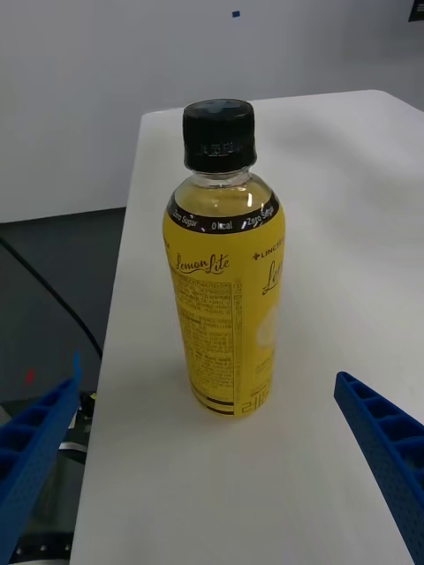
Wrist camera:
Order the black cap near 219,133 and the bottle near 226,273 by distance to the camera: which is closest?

The black cap

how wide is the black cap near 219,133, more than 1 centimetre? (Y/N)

Y

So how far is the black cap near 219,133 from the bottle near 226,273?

2.3 inches

